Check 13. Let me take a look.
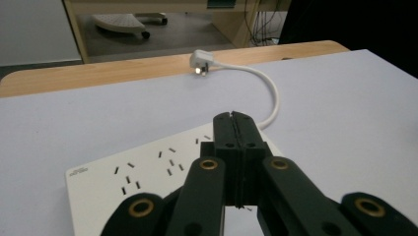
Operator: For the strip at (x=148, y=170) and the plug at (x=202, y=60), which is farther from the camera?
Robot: plug
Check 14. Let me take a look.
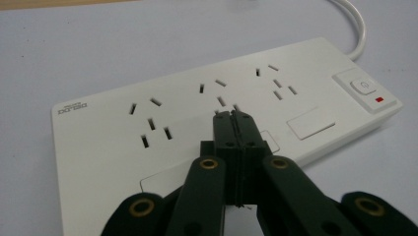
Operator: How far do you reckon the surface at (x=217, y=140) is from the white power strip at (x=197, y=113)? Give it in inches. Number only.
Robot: 1.9
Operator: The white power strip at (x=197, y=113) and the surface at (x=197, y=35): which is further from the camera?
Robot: surface at (x=197, y=35)
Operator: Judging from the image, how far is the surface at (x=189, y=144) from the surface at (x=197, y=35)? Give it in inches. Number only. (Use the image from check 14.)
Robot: 5.4
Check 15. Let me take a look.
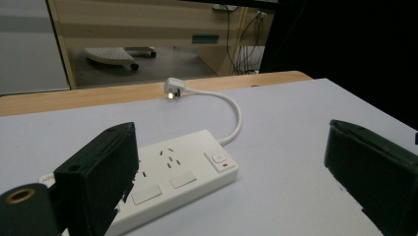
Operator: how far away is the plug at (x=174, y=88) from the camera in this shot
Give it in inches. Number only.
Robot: 16.5
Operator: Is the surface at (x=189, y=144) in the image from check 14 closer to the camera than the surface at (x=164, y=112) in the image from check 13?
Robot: Yes
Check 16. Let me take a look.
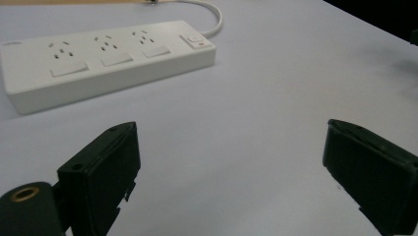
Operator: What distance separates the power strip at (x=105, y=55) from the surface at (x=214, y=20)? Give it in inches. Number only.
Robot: 9.2
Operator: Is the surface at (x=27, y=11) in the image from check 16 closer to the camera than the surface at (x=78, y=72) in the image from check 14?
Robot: No
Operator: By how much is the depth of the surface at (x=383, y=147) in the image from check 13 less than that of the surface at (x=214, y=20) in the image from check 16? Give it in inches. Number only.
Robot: 2.8
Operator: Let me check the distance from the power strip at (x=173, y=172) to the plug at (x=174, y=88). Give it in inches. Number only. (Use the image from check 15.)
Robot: 8.0
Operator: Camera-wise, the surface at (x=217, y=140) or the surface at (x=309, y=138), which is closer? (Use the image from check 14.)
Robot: surface at (x=217, y=140)
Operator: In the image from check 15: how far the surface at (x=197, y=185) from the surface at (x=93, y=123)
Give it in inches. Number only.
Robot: 8.0
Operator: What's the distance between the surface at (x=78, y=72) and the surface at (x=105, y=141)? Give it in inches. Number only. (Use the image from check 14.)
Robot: 3.6
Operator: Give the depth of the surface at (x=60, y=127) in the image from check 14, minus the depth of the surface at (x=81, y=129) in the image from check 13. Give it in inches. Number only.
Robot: -5.9
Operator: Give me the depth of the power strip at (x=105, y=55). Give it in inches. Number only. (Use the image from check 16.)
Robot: 8.9
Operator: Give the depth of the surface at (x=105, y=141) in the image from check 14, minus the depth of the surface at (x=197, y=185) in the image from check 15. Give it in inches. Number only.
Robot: -5.5
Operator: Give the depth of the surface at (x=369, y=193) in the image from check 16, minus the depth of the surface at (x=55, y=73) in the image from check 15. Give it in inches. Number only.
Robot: -46.1
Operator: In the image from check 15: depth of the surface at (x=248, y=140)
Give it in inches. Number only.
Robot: 14.5
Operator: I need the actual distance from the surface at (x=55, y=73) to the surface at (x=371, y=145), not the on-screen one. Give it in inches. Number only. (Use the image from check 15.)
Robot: 60.4
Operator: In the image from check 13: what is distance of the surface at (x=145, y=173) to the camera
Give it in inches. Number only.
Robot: 8.2
